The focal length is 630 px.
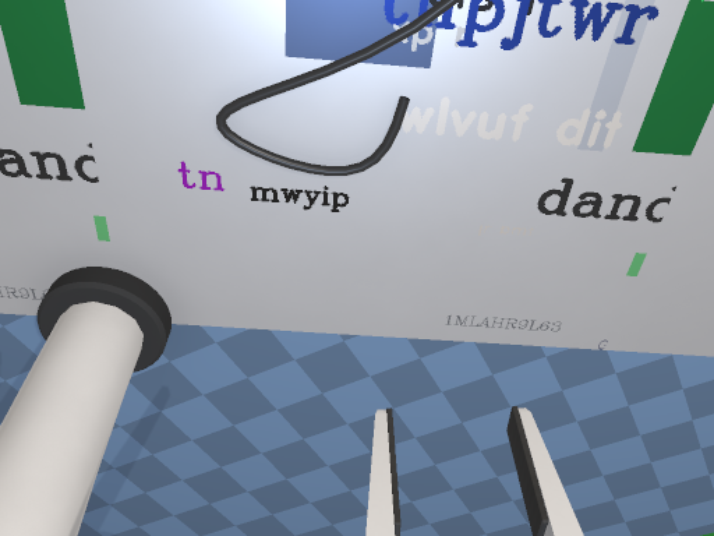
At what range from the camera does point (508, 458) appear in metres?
0.568

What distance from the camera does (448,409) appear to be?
0.528 m

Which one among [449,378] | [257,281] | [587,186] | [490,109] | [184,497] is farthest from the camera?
[184,497]

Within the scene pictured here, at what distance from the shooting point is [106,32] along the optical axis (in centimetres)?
34.1

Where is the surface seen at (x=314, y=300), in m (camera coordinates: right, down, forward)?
(-0.031, 0.024, 0.456)

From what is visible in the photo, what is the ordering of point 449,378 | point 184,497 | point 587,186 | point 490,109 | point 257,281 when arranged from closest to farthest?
point 490,109 → point 587,186 → point 257,281 → point 449,378 → point 184,497

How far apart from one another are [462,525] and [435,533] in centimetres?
3.0

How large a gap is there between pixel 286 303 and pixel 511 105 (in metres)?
0.207

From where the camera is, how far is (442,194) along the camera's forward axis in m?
0.402

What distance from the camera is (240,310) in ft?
1.513

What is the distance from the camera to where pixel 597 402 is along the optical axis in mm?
523

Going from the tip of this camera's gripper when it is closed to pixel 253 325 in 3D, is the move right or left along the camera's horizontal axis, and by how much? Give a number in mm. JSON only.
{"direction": "left", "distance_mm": 97}

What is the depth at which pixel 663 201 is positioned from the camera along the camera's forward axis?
40.5 centimetres

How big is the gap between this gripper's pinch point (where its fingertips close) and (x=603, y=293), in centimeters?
35.7

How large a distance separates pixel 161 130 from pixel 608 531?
1.894ft

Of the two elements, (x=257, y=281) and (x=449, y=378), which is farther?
(x=449, y=378)

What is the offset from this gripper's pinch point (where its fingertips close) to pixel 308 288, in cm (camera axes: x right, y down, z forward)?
(-5.4, -1.7, 31.7)

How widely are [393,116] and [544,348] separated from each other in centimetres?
22.8

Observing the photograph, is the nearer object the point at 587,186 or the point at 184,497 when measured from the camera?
the point at 587,186

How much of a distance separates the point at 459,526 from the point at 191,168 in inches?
17.97

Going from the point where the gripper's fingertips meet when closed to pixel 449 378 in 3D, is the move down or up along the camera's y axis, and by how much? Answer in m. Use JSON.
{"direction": "down", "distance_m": 0.058}

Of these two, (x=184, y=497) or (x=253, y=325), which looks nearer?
(x=253, y=325)

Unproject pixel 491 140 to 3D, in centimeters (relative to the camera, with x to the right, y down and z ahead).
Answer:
(8.1, -7.7, 37.9)

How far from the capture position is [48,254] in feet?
1.413

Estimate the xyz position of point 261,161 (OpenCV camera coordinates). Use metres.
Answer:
(-0.059, -0.066, 0.388)

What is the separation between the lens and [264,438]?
21.72 inches

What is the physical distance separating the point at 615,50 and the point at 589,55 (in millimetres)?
14
